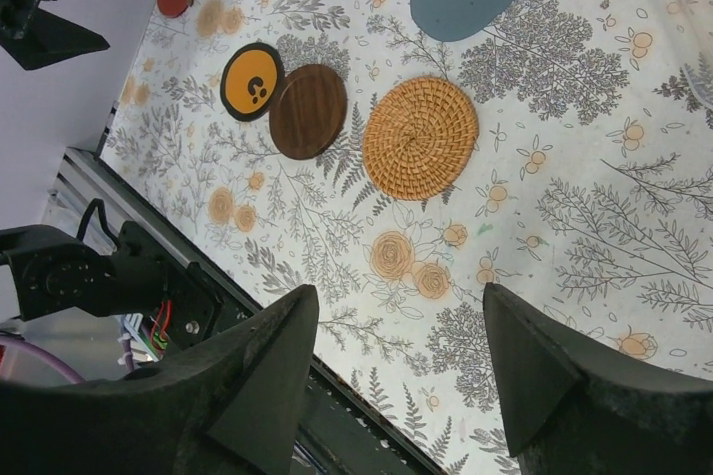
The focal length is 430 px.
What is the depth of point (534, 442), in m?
0.092
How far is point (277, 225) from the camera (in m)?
0.414
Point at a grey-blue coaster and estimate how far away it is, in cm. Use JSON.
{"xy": [449, 15], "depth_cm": 34.2}
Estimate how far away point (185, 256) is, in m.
0.479
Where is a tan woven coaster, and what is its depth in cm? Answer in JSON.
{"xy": [420, 137], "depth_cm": 33.9}
